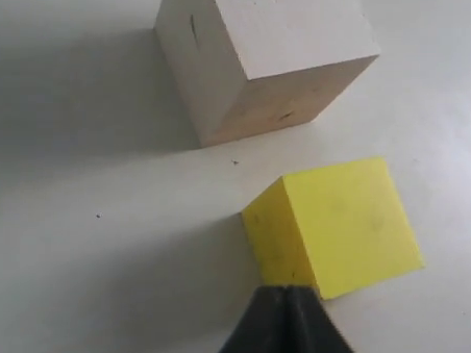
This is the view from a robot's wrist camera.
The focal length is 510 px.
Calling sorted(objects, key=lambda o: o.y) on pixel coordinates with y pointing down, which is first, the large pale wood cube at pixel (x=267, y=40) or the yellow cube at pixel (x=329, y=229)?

the large pale wood cube

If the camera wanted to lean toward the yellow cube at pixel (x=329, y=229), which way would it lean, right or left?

right

